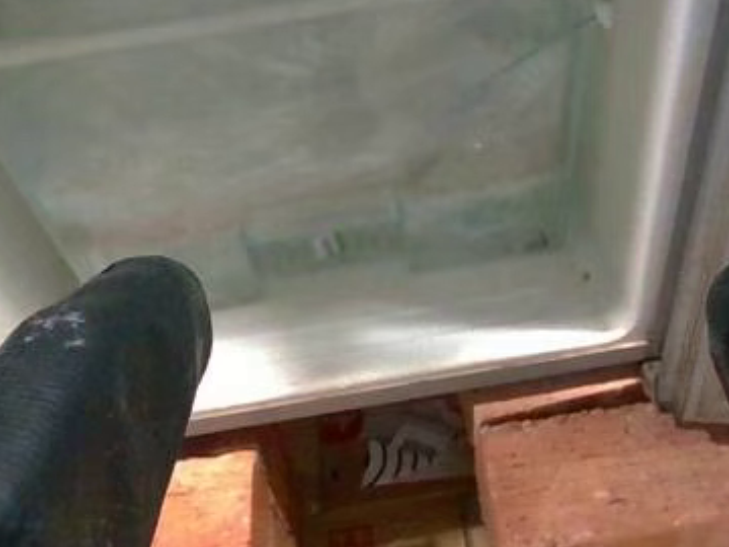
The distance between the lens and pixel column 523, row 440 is 561 mm.
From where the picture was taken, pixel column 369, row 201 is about 560 mm away.
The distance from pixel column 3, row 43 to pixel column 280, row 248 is 217 mm.
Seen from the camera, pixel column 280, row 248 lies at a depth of 581 mm.
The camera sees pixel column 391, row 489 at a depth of 758 mm.
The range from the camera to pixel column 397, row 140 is 524 mm.
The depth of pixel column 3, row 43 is 447 mm.
